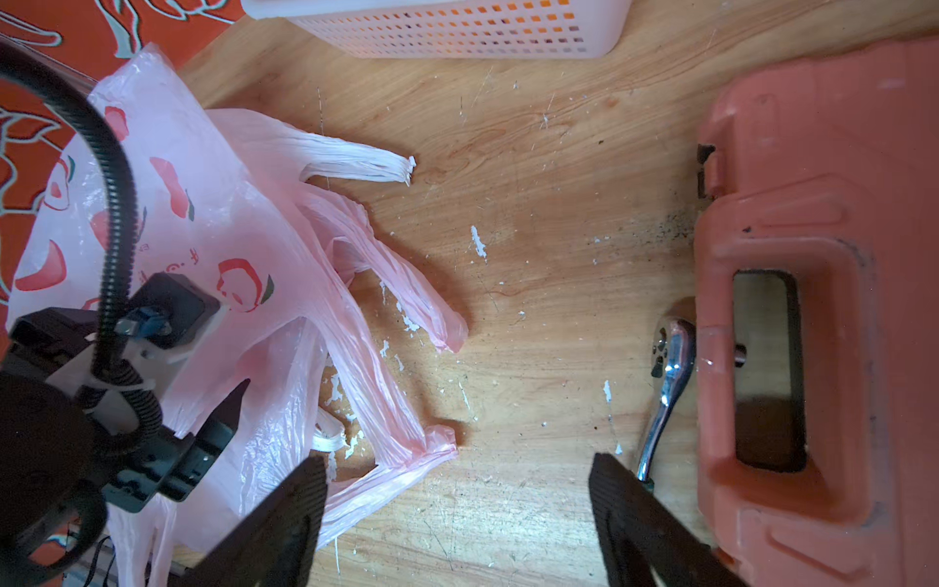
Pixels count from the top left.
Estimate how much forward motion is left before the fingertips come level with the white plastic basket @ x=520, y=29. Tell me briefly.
8 inches more.
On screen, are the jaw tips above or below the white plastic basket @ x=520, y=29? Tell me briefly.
In the image, the jaw tips are below the white plastic basket @ x=520, y=29.
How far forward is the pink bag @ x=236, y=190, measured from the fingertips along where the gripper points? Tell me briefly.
The pink bag: 9 inches.
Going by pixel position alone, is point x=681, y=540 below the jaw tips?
Yes.
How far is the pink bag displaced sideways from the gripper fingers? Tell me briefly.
Just about 8 inches left.
